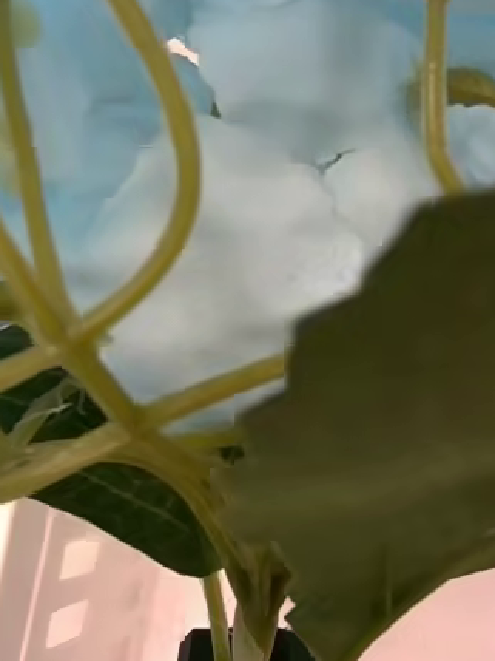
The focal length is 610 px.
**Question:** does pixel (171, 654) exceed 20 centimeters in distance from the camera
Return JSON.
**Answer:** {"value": true}

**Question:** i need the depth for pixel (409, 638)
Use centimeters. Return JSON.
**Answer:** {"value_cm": 24.9}

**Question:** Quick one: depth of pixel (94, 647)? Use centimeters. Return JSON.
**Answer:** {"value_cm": 24.9}

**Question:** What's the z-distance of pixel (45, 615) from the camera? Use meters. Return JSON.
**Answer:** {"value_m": 0.219}

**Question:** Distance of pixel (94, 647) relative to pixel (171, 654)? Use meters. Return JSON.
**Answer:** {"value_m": 0.045}

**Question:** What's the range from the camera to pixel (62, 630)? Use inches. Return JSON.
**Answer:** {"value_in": 9.0}

